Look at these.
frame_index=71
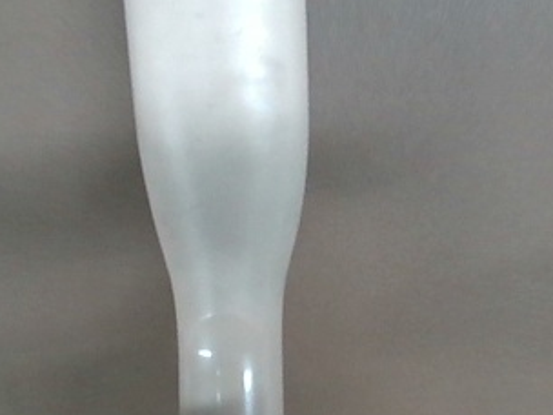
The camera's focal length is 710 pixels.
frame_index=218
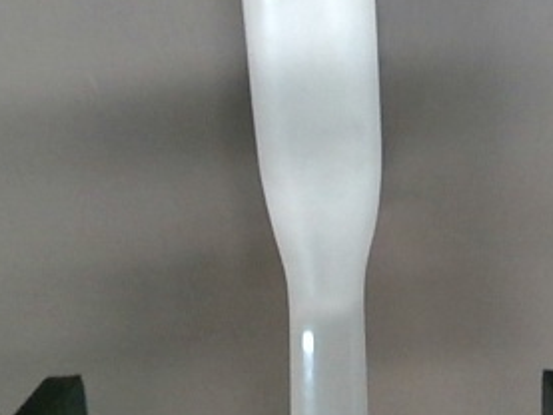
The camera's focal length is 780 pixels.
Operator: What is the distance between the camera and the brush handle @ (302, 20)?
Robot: The brush handle @ (302, 20) sits about 21.5 centimeters away.
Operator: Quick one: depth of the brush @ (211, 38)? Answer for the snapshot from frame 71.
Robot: It's 14.3 centimeters away.
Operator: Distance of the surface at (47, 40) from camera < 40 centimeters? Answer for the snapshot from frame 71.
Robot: yes
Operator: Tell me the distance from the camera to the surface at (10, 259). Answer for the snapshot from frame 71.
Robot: Maybe 22.2 centimeters.
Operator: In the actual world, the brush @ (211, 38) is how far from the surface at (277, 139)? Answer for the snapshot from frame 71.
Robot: The distance is about 2.5 centimeters.
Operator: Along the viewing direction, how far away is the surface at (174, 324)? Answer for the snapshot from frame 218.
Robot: About 30.9 centimeters from the camera.
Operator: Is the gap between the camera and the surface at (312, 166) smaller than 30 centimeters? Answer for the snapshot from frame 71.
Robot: yes
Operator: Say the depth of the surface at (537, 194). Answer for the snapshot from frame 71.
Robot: 21.7 centimeters.
